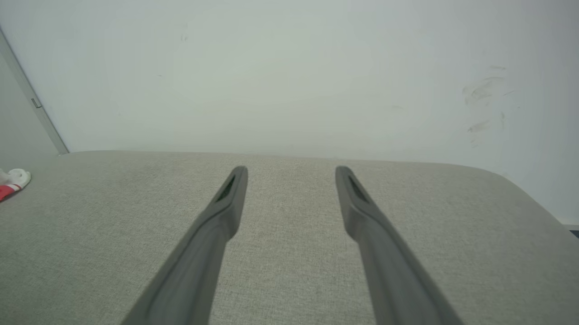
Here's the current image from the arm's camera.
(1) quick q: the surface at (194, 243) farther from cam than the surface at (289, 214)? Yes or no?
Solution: no
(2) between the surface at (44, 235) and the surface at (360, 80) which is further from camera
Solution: the surface at (360, 80)
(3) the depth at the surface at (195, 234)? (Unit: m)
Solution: 0.072 meters
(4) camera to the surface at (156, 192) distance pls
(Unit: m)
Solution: 0.372 meters
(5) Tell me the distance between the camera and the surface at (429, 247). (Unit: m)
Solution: 0.259 meters
